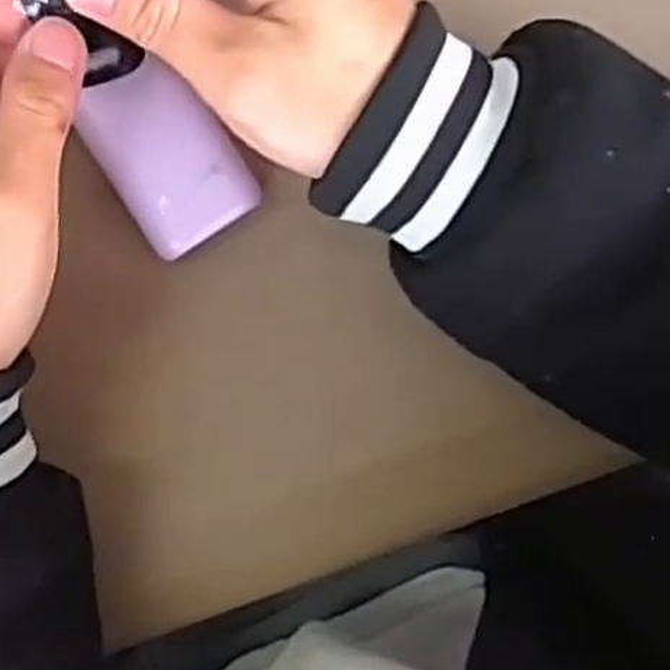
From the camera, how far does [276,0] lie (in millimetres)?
264

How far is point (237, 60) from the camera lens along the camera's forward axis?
0.27 meters

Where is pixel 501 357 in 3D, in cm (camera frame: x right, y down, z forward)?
(5.1, 0.6, 31.9)

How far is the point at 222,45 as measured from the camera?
0.27 m

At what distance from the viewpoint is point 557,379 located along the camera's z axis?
32.3 centimetres

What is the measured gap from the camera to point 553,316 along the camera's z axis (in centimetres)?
29.5

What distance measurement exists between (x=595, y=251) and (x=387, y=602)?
25.3 centimetres

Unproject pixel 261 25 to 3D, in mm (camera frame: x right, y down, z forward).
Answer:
(-20, -85, 265)

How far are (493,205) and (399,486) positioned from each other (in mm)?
114

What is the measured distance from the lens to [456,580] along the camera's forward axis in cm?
48.7

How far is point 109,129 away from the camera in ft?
1.07

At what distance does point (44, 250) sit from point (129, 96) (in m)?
0.08

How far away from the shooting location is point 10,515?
285mm

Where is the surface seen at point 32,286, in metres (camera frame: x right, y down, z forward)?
(-0.085, -0.014, 0.273)

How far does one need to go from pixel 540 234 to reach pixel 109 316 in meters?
0.15

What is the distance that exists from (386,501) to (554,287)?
0.10 meters

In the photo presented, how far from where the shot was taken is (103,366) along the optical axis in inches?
13.67

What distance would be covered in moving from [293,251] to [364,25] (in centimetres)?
10.3
